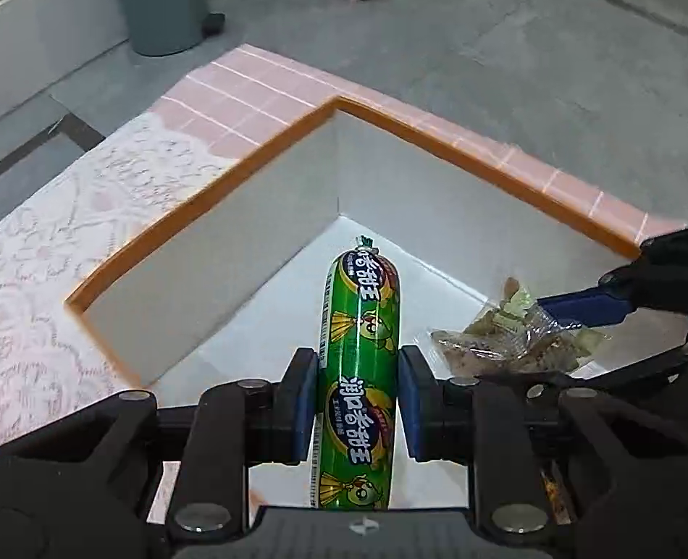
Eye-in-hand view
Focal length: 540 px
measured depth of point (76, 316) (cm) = 23.5
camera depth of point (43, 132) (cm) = 119.0
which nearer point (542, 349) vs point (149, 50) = point (542, 349)
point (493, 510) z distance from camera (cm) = 6.5
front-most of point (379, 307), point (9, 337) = point (379, 307)
